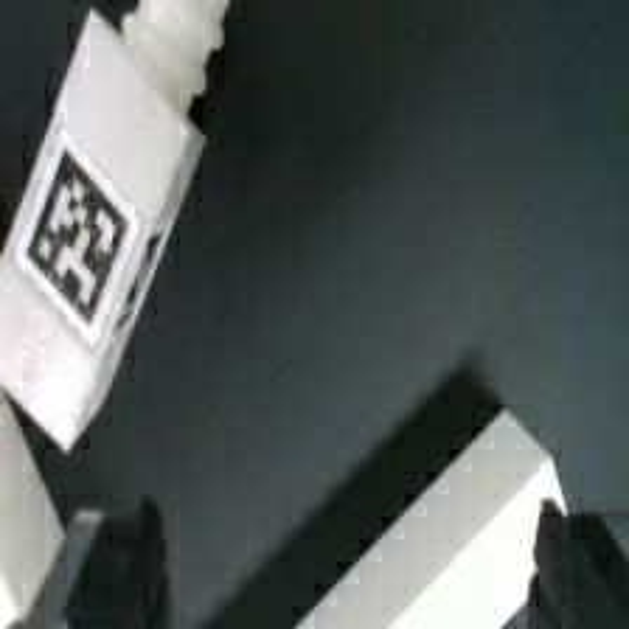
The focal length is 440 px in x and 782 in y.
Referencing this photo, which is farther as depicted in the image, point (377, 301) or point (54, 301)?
point (377, 301)

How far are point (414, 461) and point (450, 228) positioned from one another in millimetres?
50

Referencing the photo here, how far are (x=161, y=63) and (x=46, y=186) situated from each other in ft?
0.115

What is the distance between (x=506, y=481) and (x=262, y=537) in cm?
8.6

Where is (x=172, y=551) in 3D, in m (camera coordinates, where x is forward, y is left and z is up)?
(0.159, 0.052, -0.049)

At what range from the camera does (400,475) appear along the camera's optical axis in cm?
16.5

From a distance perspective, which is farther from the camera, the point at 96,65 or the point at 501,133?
the point at 501,133

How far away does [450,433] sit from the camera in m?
0.165

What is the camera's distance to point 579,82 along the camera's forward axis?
0.157 metres

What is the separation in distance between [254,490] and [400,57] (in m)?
0.099

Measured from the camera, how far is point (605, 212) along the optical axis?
16.3cm

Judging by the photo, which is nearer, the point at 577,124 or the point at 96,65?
the point at 96,65

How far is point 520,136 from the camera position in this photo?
15.7cm

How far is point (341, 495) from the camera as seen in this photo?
6.44 inches

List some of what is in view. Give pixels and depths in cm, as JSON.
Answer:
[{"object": "tagged leg", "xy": [91, 240], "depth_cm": 11.8}]

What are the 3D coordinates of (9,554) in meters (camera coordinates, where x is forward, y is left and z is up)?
(0.131, 0.091, -0.041)

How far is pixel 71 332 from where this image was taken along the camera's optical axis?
120 mm

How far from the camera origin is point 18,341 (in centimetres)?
11.9
